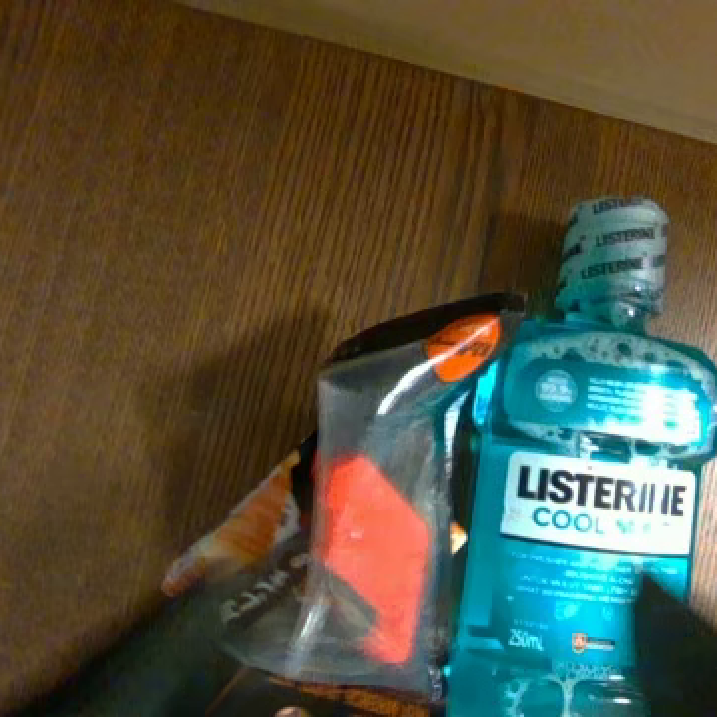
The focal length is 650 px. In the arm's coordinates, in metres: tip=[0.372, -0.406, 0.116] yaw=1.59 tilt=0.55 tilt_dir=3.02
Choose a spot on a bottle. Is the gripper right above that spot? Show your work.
Bottle: at (598, 405)
Spot straight below the gripper: (403, 534)
Error right in the picture ≈ 0.057 m
Error up in the picture ≈ 0.031 m
Picture right, in the arm's axes = (cos(yaw), sin(yaw)) = (cos(1.59), sin(1.59)) = (-0.019, 1.000)
Picture up, in the arm's axes = (-sin(yaw), cos(yaw)) = (-1.000, -0.019)
Move = error right · picture right + error up · picture up = 0.057 · (-0.019, 1.000) + 0.031 · (-1.000, -0.019) = (-0.032, 0.056) m
Target = tip + move = (0.372, -0.406) + (-0.032, 0.056) = (0.340, -0.350) m
Distance to move = √((-0.032)² + 0.056²) = 0.064 m
Lined up (within 0.02 m)? 0.064 ≥ 0.02, so no
